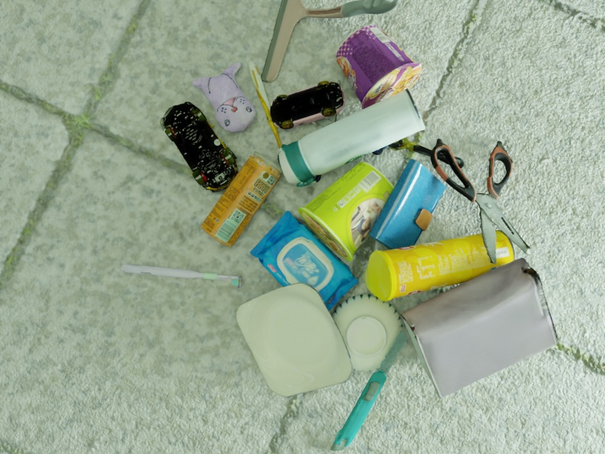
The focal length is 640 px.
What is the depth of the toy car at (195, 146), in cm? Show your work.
Opposite edges: (168, 108), (228, 185)
Real size across the line of sight ≈ 15.4 cm
Size in the image = sqrt((228 - 168)^2 + (185 - 108)^2) = 98 px
Distance from the camera = focal length * real size / size in the image = 640 * 15.4 / 98 = 100.6 cm
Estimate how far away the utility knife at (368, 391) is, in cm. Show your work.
Opposite edges: (406, 332), (337, 450)
Real size across the line of sight ≈ 20.3 cm
Size in the image = sqrt((406 - 337)^2 + (450 - 332)^2) = 137 px
Distance from the camera = focal length * real size / size in the image = 640 * 20.3 / 137 = 94.8 cm
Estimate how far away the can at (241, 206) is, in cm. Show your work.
Opposite edges: (268, 162), (214, 238)
Real size across the line of sight ≈ 14.4 cm
Size in the image = sqrt((268 - 214)^2 + (238 - 162)^2) = 93 px
Distance from the camera = focal length * real size / size in the image = 640 * 14.4 / 93 = 99.1 cm
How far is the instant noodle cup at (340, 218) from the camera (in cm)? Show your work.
Opposite edges: (385, 176), (321, 241)
Real size across the line of sight ≈ 13.8 cm
Size in the image = sqrt((385 - 321)^2 + (241 - 176)^2) = 91 px
Distance from the camera = focal length * real size / size in the image = 640 * 13.8 / 91 = 97.1 cm
